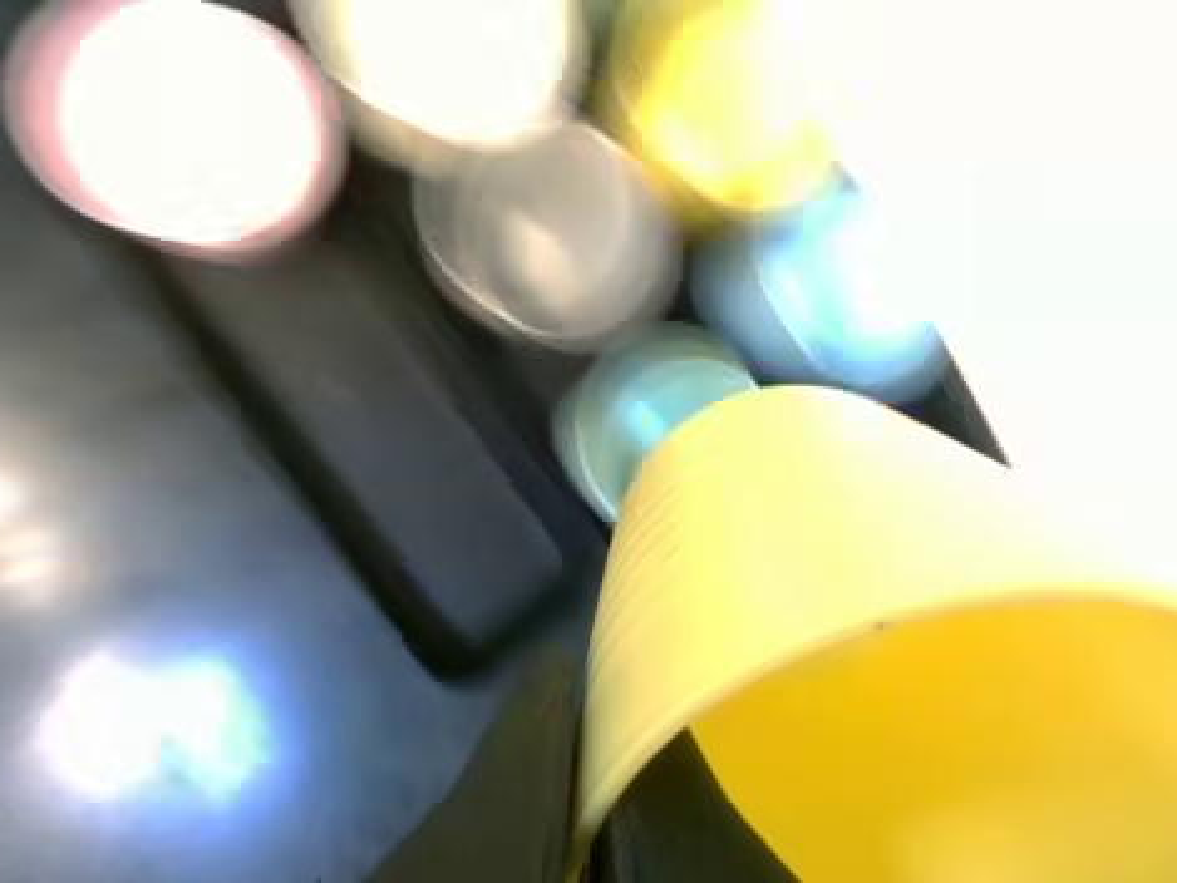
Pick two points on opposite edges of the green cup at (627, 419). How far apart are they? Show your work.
True size ~ 7.8 cm
Opposite edges: (568, 476), (714, 338)
Size in pixels = sqrt((714 - 568)**2 + (476 - 338)**2) = 201 px
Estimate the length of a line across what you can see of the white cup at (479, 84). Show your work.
True size ~ 8.6 cm
Opposite edges: (340, 84), (580, 84)
Size in pixels = 580 - 340 = 240 px
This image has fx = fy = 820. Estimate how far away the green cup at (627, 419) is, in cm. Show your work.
Depth = focal length * true size / size in pixels = 820 * 7.8 / 201 = 31.8 cm
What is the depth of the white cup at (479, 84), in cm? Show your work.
Depth = focal length * true size / size in pixels = 820 * 8.6 / 240 = 29.4 cm
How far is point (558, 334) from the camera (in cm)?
30.8
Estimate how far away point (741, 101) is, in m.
0.30
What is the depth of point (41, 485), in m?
0.31
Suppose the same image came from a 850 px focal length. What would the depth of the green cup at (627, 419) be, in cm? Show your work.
Depth = focal length * true size / size in pixels = 850 * 7.8 / 201 = 33.0 cm
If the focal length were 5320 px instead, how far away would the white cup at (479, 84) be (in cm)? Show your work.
Depth = focal length * true size / size in pixels = 5320 * 8.6 / 240 = 190.6 cm
